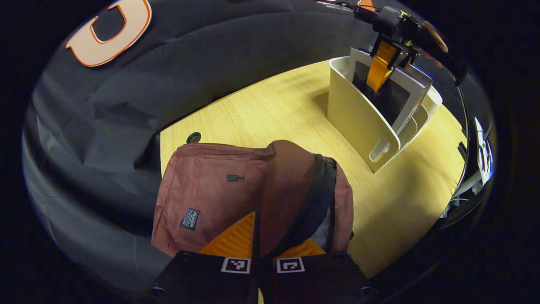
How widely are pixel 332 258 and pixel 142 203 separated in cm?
58.2

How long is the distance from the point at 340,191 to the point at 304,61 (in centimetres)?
58.3

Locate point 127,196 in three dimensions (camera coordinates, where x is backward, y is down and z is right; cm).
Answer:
(-35.1, 17.2, -47.6)

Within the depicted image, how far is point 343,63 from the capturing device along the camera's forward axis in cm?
29.2

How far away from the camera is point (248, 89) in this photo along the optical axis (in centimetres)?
55.2

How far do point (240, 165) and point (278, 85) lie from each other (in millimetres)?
398

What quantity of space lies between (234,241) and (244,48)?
19.87 inches

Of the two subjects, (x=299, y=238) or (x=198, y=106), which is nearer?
(x=299, y=238)

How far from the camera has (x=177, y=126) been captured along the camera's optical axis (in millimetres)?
515

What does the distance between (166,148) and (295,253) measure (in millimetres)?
548

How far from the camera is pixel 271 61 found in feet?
1.548

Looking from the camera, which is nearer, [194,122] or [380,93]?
[380,93]

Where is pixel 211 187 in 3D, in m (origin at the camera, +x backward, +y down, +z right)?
(-0.289, 0.080, -0.115)

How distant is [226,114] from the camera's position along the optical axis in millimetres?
502

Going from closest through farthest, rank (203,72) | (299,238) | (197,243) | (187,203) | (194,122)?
1. (299,238)
2. (197,243)
3. (187,203)
4. (203,72)
5. (194,122)

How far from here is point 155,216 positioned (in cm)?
23.5

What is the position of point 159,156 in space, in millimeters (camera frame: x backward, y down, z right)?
(-467, 19, -398)

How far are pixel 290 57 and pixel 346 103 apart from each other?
0.344m

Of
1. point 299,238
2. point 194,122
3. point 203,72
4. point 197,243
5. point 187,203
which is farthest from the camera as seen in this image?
point 194,122

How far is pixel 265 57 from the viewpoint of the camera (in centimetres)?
44.0

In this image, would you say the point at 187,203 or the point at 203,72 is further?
the point at 203,72

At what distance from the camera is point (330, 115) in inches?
15.86

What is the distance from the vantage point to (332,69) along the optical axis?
27.1cm
